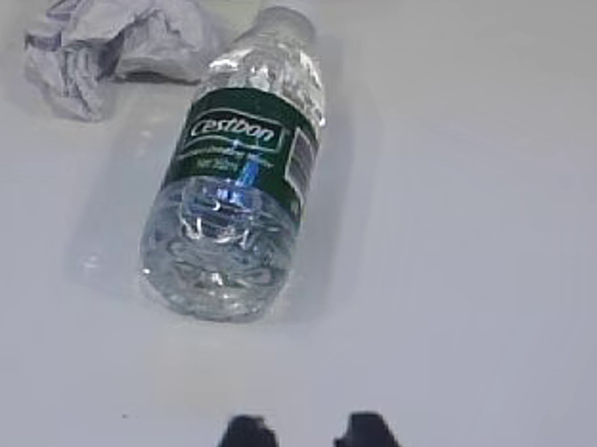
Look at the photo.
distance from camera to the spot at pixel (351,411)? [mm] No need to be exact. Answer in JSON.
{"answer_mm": 370}

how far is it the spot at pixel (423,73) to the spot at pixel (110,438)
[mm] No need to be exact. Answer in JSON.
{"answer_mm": 259}

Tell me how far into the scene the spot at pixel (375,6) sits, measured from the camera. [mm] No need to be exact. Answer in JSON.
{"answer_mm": 537}

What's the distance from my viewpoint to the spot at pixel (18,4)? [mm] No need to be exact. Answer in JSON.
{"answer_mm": 513}

